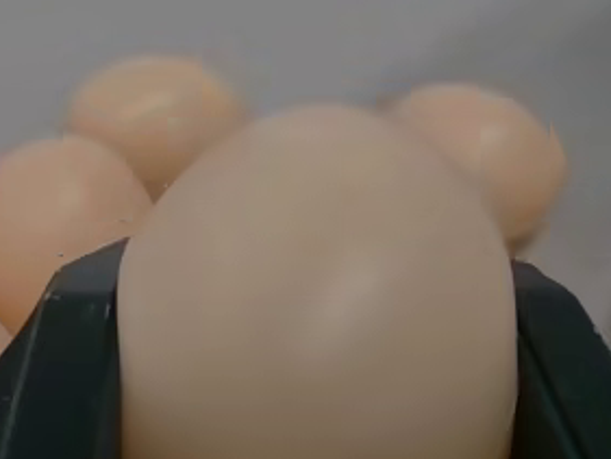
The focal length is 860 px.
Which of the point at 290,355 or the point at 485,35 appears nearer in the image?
the point at 290,355

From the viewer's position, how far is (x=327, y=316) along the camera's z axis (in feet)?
0.218

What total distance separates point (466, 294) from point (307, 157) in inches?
0.69

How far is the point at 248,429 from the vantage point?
0.066 metres

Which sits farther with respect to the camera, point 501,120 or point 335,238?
point 501,120

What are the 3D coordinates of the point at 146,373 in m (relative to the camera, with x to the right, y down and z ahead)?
(-0.013, 0.012, 0.069)

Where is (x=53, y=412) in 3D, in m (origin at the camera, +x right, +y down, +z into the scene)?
(-0.019, 0.014, 0.064)

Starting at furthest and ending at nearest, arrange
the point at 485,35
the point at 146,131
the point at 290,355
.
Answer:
the point at 485,35 > the point at 146,131 > the point at 290,355

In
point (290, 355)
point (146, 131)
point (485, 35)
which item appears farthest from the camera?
point (485, 35)

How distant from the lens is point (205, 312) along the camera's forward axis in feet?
0.224

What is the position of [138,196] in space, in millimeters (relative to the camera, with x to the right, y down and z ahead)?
(-33, -6, 167)

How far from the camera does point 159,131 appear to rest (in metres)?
0.204

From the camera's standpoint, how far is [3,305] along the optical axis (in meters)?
0.154

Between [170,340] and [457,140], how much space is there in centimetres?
14.4

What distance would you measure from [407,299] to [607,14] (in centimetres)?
29.3

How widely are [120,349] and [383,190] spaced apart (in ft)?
0.086

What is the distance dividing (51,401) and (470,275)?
0.036 m

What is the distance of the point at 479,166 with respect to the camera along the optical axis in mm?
201

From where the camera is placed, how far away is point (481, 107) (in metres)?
0.208

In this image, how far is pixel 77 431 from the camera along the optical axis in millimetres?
62

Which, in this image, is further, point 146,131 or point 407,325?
point 146,131

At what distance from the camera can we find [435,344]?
0.224ft
